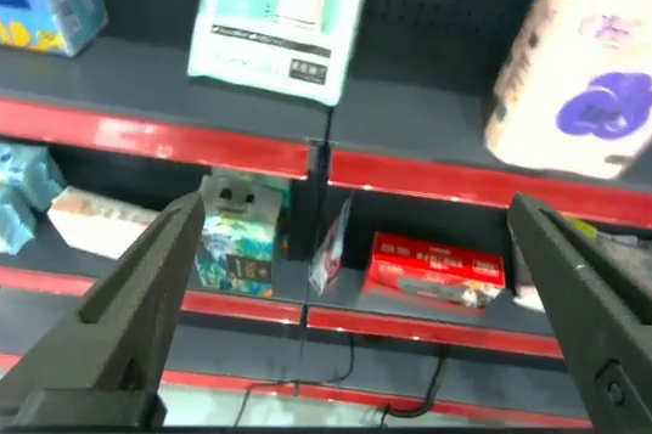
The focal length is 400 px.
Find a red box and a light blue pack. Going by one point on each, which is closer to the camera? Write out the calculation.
Red box: at (455, 275), depth ≈ 69.5 cm
Light blue pack: at (271, 40), depth ≈ 44.3 cm
Compare the depths: 44.3 < 69.5
Closer to the camera: light blue pack
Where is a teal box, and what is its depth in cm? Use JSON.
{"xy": [236, 253], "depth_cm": 62.6}
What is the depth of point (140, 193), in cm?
91.7
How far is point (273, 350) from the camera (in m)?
1.05
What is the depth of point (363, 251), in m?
0.85
